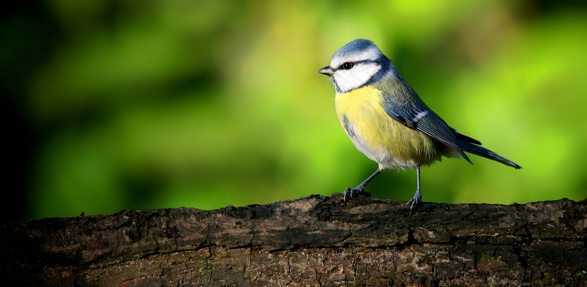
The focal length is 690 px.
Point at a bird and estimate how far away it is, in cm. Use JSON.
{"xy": [392, 118], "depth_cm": 29.0}
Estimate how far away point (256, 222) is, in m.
0.238
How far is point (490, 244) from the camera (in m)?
0.231
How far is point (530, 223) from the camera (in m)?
0.234
